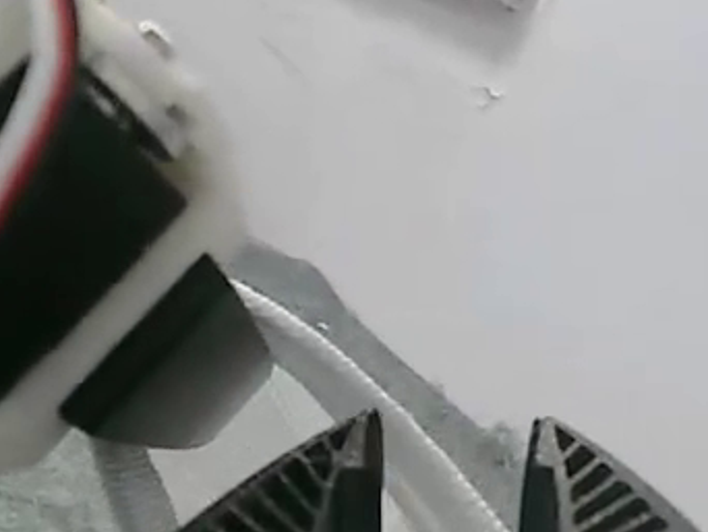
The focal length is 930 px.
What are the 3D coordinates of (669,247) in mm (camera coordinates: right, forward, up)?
(165, 475, 10)

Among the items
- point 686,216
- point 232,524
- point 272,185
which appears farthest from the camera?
point 272,185

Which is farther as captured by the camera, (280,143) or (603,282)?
(280,143)

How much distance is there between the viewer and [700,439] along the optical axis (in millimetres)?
447

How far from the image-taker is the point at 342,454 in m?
0.119

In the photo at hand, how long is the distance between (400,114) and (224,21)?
0.238 metres

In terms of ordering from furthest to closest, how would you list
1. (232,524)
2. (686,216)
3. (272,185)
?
(272,185), (686,216), (232,524)

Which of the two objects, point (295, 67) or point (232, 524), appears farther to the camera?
point (295, 67)

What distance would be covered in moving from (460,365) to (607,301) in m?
0.107

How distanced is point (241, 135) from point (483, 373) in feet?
1.023

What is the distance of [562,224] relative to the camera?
1.726 ft

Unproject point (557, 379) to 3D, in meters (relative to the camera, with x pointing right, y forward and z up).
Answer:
(0.113, 0.511, -0.064)

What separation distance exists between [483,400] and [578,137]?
0.537 ft

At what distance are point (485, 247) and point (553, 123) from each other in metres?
0.085

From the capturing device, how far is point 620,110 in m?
0.512

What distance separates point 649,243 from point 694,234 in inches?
1.03

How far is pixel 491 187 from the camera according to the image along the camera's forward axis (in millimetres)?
567

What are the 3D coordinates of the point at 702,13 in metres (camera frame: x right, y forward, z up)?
(0.187, 0.484, 0.136)

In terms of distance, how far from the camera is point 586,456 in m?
0.114

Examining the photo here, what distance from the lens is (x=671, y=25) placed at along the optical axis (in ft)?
1.631

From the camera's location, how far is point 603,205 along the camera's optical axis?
20.02 inches

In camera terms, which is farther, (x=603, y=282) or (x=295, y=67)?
(x=295, y=67)

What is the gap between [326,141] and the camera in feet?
2.241
